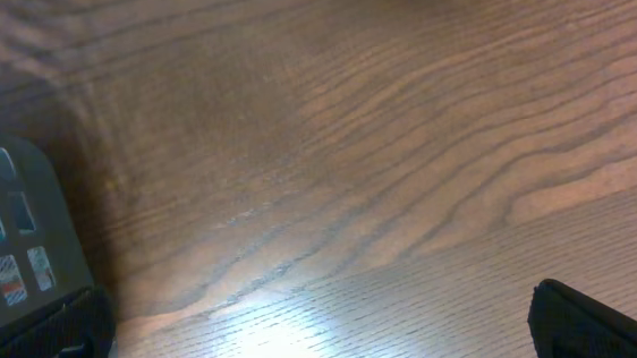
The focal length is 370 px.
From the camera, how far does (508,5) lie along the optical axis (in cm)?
24.0

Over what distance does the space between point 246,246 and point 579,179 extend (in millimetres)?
236

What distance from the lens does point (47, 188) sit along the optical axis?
256 mm

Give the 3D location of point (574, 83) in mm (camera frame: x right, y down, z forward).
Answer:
(172, -65, 239)

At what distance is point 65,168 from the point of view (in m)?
0.275

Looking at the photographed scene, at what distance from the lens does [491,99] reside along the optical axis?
0.245 metres

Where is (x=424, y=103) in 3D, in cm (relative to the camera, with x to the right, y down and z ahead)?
(7.3, -5.2, 24.9)

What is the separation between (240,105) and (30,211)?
5.71 inches

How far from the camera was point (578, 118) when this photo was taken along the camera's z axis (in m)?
0.240

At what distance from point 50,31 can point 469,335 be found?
372 mm

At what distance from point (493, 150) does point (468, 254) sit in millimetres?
74

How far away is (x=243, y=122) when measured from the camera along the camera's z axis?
0.261 meters

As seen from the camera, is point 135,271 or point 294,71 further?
point 135,271

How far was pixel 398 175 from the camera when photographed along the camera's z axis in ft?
0.832

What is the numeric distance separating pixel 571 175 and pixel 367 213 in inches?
5.58

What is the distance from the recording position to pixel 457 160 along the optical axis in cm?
24.9

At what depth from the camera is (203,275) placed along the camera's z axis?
0.271m

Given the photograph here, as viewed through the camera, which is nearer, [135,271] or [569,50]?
[569,50]

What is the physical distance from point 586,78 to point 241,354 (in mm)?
309

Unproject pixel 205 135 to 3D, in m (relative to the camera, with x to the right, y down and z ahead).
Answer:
(-0.080, -0.031, 0.264)
